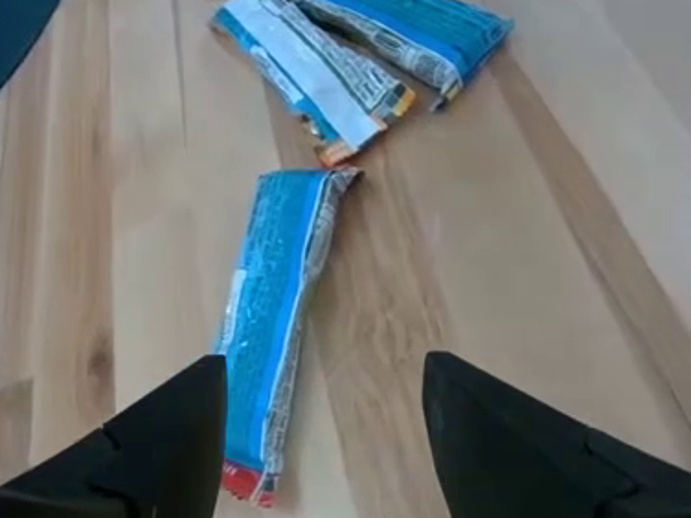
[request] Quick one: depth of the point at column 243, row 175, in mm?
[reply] Close to 257 millimeters.
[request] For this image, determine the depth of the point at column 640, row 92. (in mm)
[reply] Depth: 215 millimeters.
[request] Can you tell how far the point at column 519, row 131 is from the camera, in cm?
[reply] 22.3 centimeters or so.
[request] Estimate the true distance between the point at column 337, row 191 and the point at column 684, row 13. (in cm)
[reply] That's roughly 13.5 centimeters.
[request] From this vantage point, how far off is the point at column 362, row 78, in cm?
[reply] It's about 24.1 centimeters away.
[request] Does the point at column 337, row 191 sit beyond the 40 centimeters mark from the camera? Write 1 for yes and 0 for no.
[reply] 0
